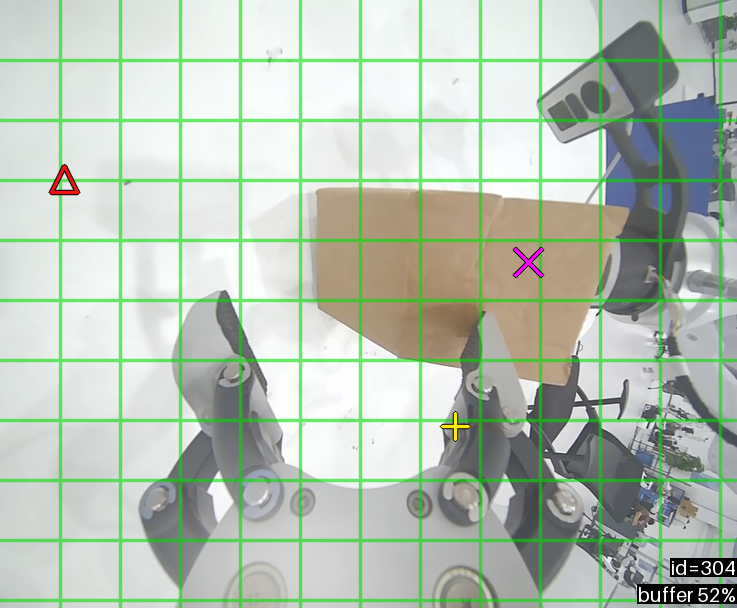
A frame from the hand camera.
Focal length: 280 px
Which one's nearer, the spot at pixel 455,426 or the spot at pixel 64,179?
the spot at pixel 455,426
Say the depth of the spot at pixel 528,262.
about 10.8 centimeters
